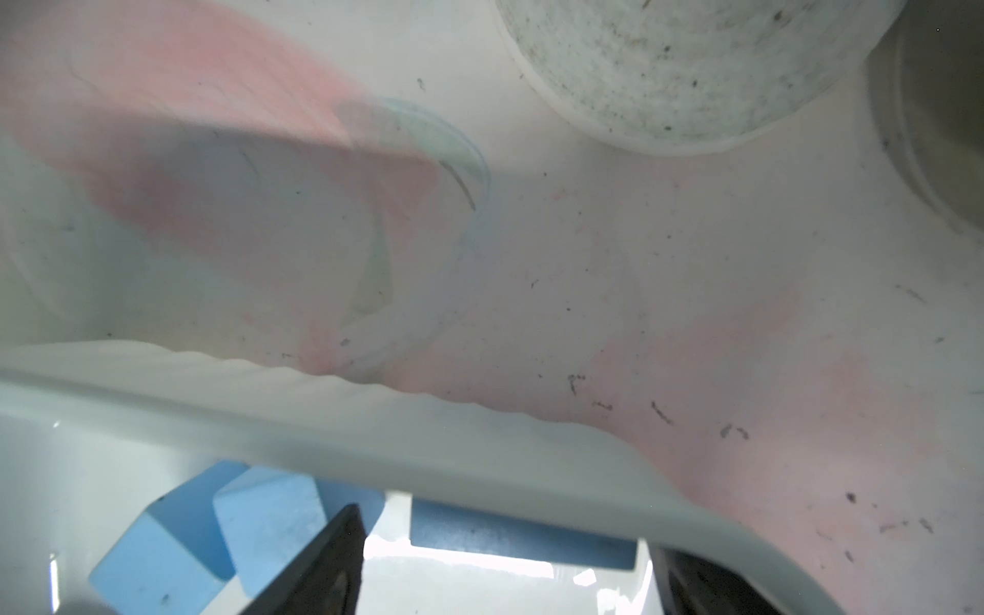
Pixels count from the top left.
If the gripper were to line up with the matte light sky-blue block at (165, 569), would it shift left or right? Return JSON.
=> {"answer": "left"}
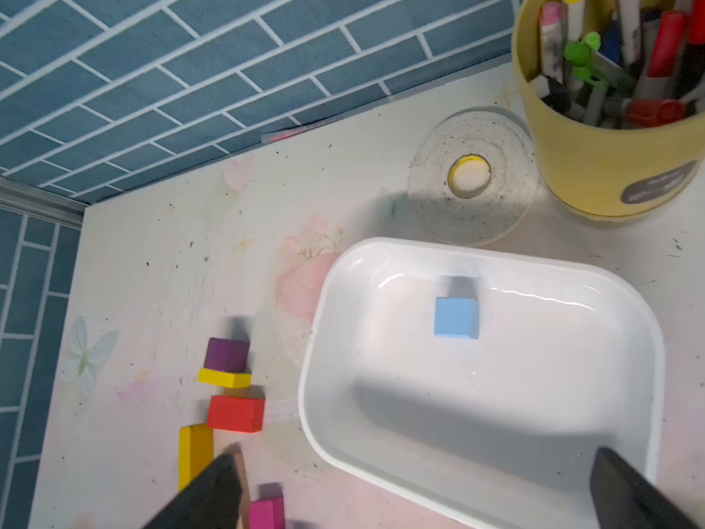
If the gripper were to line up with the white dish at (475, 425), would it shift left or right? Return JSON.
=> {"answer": "right"}
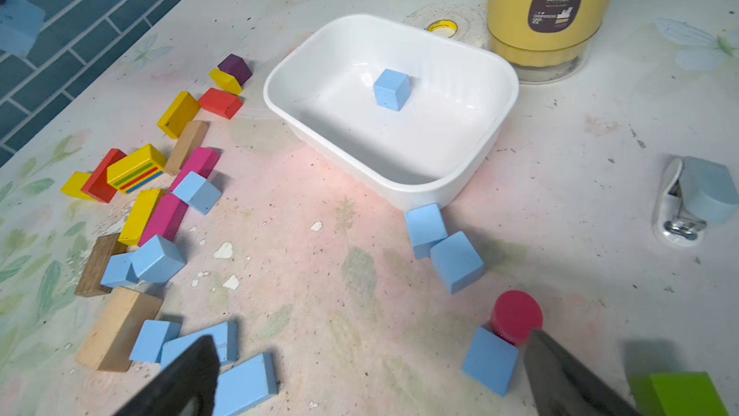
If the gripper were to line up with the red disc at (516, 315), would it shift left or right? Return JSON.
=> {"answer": "right"}
